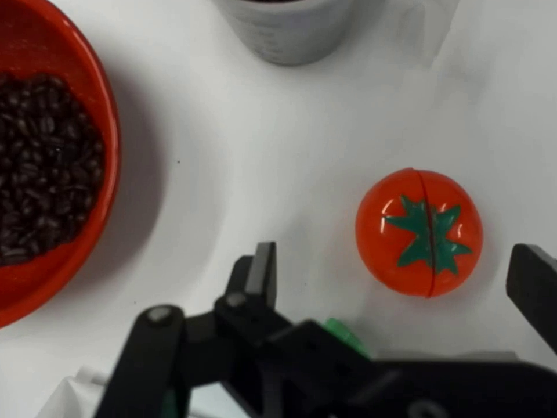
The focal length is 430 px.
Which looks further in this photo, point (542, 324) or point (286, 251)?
point (286, 251)

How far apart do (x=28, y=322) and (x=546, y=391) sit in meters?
0.263

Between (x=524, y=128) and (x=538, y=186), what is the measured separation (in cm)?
3.2

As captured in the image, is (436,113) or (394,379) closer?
(394,379)

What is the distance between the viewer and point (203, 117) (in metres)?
0.241

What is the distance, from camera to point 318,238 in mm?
233

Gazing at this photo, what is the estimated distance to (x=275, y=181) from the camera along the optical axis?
0.236m

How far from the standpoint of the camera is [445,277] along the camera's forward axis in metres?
0.180

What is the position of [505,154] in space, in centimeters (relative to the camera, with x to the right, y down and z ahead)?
(12.1, -2.9, 21.9)

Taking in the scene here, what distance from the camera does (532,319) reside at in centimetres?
14.0

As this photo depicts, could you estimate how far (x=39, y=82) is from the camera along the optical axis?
24.2 centimetres

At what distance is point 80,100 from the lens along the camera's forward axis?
244mm

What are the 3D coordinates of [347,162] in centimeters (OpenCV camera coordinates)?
(3.8, -2.6, 23.0)

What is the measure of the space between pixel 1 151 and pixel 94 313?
4.00 inches

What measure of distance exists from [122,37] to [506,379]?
0.249 m

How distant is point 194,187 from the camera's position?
242mm

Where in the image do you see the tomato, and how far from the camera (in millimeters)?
(419, 233), 179 millimeters
